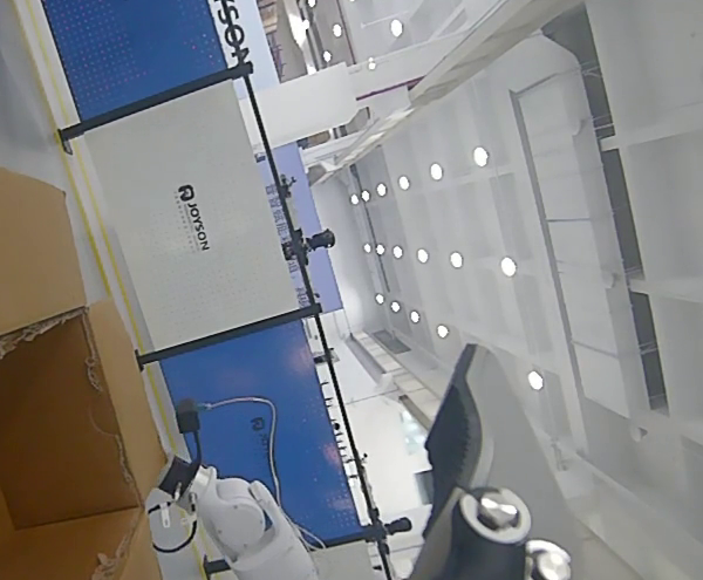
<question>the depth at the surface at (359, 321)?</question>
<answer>7.55 meters</answer>
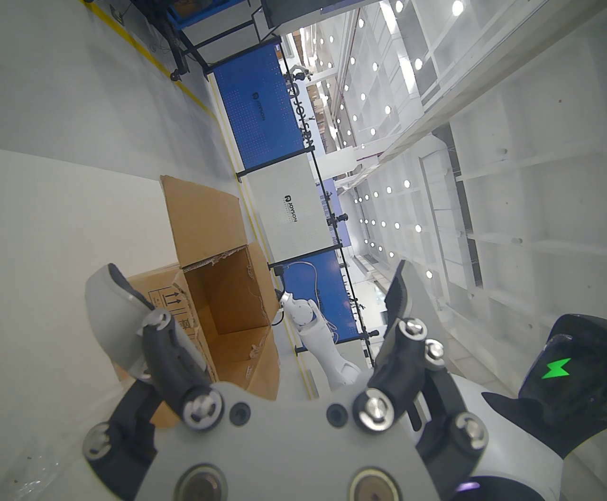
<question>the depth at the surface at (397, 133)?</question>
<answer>5.32 meters</answer>
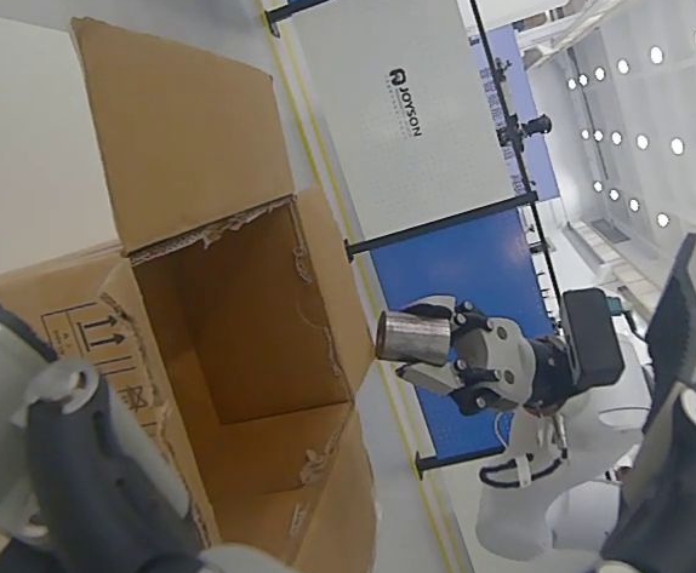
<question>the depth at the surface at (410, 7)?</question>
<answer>2.95 meters</answer>
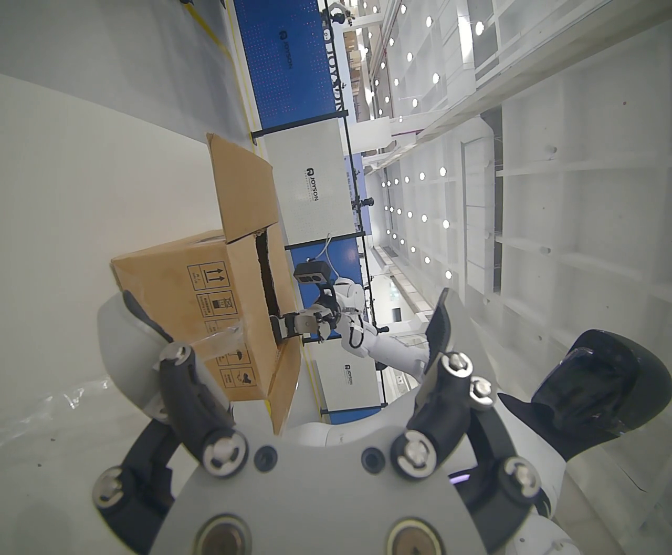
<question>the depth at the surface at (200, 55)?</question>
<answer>1.94 meters</answer>
